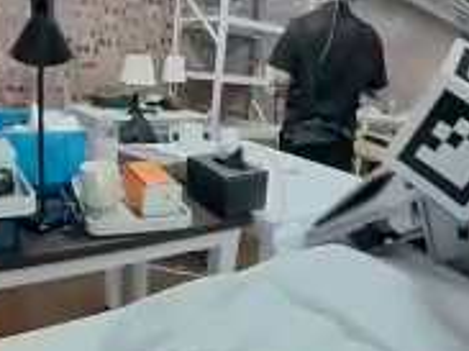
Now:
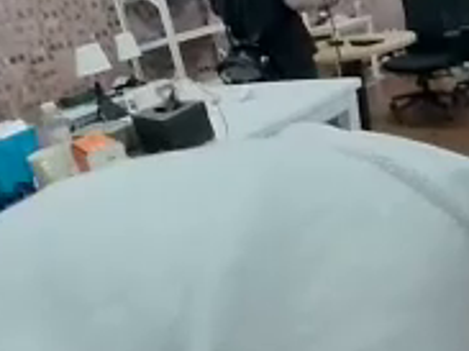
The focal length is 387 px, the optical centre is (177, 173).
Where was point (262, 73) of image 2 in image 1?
[305, 149]
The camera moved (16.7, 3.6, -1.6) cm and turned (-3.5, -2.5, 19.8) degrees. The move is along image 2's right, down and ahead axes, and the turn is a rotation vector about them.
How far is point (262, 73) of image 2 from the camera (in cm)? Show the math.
In image 1: (305, 149)
Lens distortion: small
Corrected for the turn = (305, 149) rotated by (3.5, 2.5, -19.8) degrees = (305, 79)
Shift in x = 305 - 262 = 43 px
Pixels from centre = 305 - 177 = 128 px
Depth = (focal length * move right - pixels from centre * move ahead) / shift = (387 * 16.7 - 128 * (-1.6)) / 43 = (6462.9 - (-204.8)) / 43 = 6667.7 / 43 = 155.1 cm
